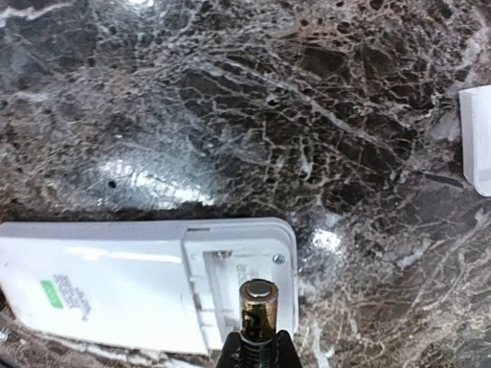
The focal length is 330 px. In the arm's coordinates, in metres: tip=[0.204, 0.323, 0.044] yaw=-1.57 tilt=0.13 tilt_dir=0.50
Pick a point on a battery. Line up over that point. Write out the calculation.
Battery: at (257, 292)
Going straight down, the gripper lands at: (257, 344)
Gap right in the image ≈ 0.001 m
Gap up in the image ≈ 0.024 m
Image right, in the arm's axes = (cos(yaw), sin(yaw)) = (cos(-1.57), sin(-1.57)) = (0.001, -1.000)
Image up, in the arm's axes = (-sin(yaw), cos(yaw)) = (1.000, 0.001)
Move = gap right × image right + gap up × image up = 0.001 × (0.001, -1.000) + 0.024 × (1.000, 0.001) = (0.024, -0.001) m
Target = tip + move = (0.204, 0.323) + (0.024, -0.001) = (0.228, 0.322) m
Distance to move = √(0.024² + (-0.001)²) = 0.024 m
Lined up to begin with (within 0.02 m)? 0.024 ≥ 0.02, so no
